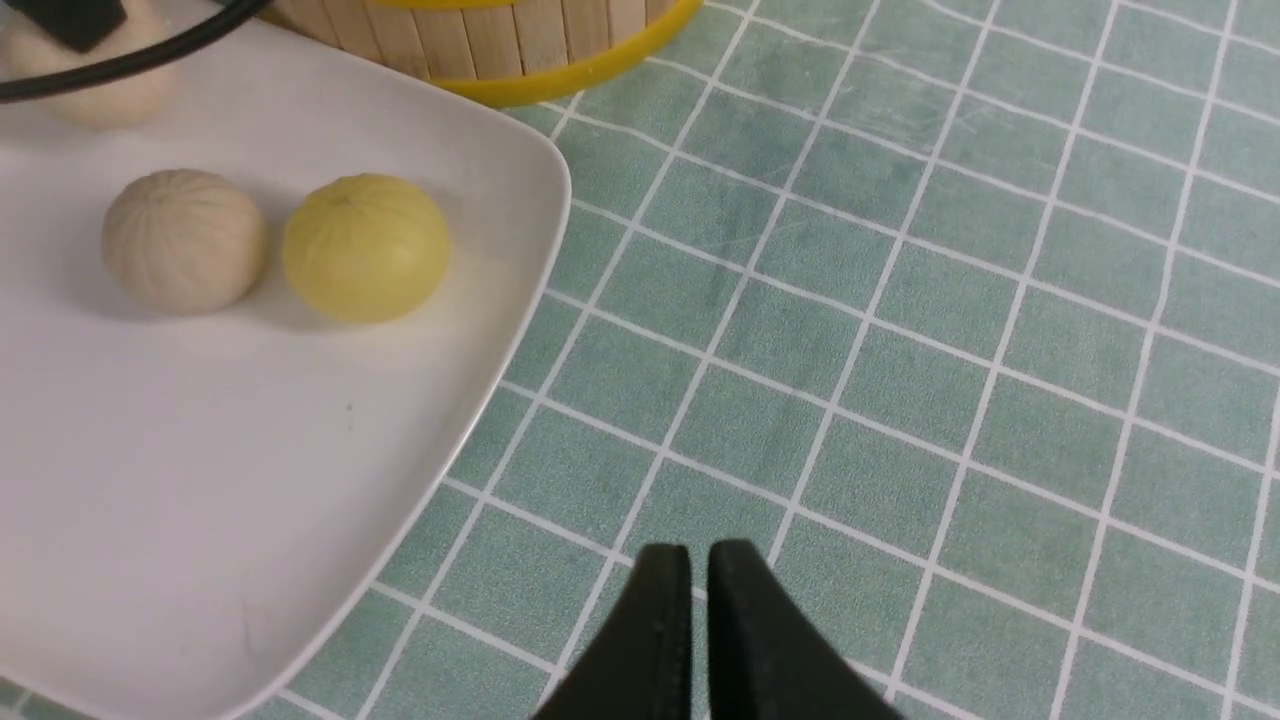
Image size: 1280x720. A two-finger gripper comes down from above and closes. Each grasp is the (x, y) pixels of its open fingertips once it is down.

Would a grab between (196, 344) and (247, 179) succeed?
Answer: Yes

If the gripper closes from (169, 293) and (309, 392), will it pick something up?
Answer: No

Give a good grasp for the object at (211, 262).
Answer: [[109, 321], [285, 195]]

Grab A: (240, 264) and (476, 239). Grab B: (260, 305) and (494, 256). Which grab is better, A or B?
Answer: B

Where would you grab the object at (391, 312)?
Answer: [[276, 316], [474, 214]]

